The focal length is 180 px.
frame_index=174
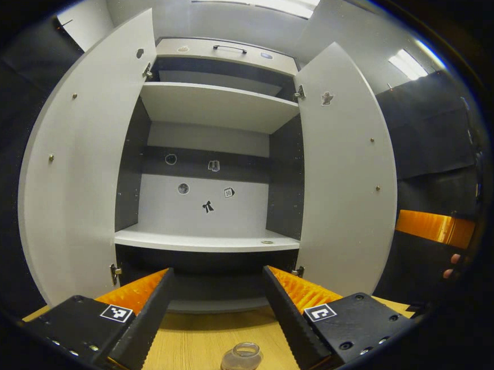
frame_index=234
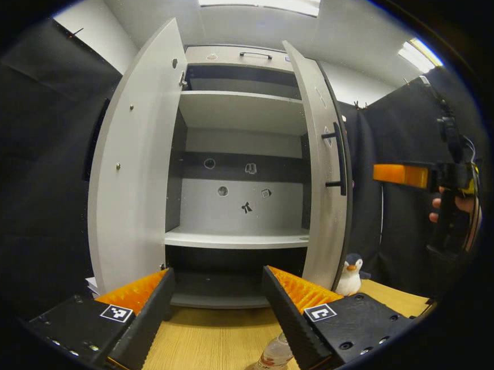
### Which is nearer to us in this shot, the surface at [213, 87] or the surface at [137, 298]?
the surface at [137, 298]

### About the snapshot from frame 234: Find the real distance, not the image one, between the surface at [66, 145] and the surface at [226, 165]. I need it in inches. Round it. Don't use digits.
twenty-eight inches

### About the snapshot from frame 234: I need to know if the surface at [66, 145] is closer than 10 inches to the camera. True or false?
false

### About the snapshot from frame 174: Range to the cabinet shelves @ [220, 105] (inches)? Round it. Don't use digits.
nineteen inches

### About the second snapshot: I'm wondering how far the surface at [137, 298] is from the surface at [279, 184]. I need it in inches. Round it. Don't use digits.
twenty-six inches

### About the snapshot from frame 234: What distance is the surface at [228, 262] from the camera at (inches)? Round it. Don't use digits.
twenty-five inches

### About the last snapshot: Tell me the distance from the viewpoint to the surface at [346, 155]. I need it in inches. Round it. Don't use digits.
sixteen inches

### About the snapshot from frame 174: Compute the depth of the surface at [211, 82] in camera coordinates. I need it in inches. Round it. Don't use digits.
twenty-two inches

